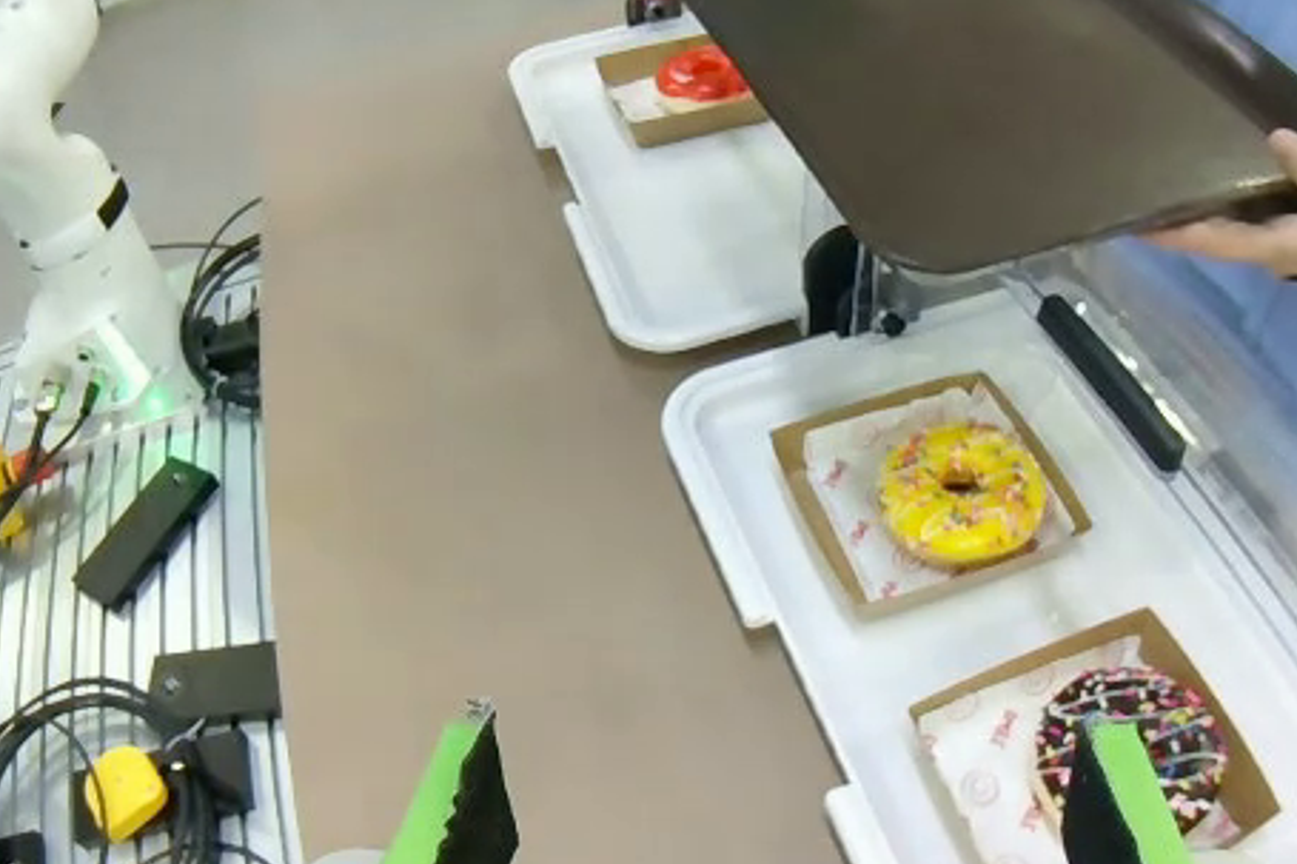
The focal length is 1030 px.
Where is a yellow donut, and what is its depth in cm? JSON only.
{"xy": [959, 491], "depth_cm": 55.5}
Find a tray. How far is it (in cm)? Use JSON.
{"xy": [996, 86], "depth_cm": 51.1}
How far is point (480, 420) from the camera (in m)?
0.655
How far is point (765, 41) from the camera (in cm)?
55.6
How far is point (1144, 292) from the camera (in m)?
0.673
